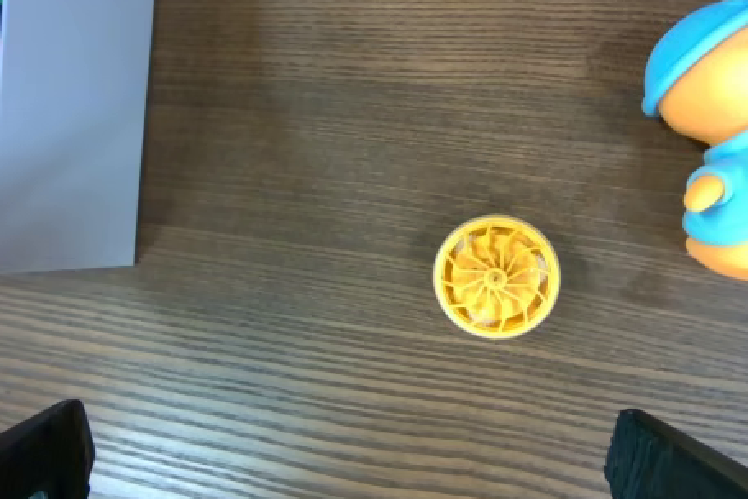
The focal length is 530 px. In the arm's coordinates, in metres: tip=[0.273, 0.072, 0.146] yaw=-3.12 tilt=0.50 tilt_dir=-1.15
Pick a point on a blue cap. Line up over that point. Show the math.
Blue cap: pixel (727, 15)
Going straight down, the gripper lands at: (429, 316)
Offset right in the picture ≈ 0.108 m
Offset up in the picture ≈ 0.115 m
Picture right, in the arm's axes = (cos(yaw), sin(yaw)) = (cos(-3.12), sin(-3.12)) = (-1.000, -0.022)
Picture up, in the arm's axes = (-sin(yaw), cos(yaw)) = (0.022, -1.000)
Move = offset right × picture right + offset up × picture up = 0.108 × (-1.000, -0.022) + 0.115 × (0.022, -1.000) = (-0.105, -0.117) m
Target = tip + move = (0.273, 0.072) + (-0.105, -0.117) = (0.168, -0.045) m
Length of the move = √((-0.105)² + (-0.117)²) = 0.157 m
Lined up already (within 0.02 m)? 0.157 ≥ 0.02, so no
